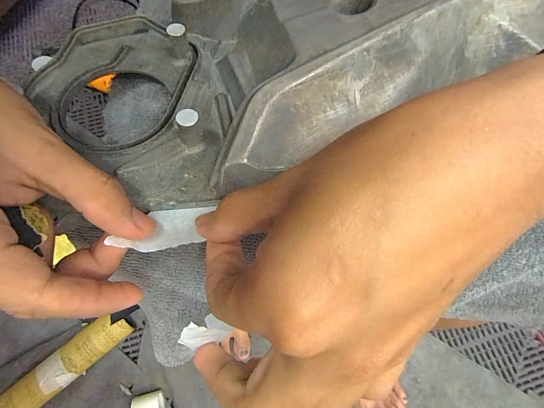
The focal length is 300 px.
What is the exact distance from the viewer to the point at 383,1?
6.53 inches

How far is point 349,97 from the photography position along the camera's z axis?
156 millimetres

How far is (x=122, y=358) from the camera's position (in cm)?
57.9

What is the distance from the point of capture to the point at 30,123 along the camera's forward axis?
0.115 metres

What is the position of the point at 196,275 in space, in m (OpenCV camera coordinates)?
(-0.044, 0.041, 0.169)

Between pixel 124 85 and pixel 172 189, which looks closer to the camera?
pixel 172 189

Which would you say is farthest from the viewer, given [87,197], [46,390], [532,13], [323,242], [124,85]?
[46,390]

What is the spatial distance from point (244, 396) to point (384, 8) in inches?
7.79

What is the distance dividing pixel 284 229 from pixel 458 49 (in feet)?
0.493

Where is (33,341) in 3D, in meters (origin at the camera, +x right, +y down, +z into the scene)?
(-0.480, 0.276, 0.565)

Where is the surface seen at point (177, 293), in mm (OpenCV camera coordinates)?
(-55, 52, 169)

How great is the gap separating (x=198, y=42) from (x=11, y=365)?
70.2 cm

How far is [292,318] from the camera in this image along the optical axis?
0.263 feet

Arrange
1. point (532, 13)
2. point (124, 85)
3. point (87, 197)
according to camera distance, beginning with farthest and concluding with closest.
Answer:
point (124, 85) → point (532, 13) → point (87, 197)

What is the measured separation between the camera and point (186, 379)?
0.571m

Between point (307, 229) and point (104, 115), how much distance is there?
0.199 m

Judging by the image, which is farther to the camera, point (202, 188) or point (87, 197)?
point (202, 188)

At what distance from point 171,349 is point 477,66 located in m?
0.236

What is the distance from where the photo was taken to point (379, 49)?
152 mm

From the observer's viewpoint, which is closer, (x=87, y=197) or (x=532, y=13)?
(x=87, y=197)

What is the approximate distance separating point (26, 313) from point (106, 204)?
0.162 feet

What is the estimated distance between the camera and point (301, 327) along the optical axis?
0.080 metres

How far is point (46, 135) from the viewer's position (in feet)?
0.389
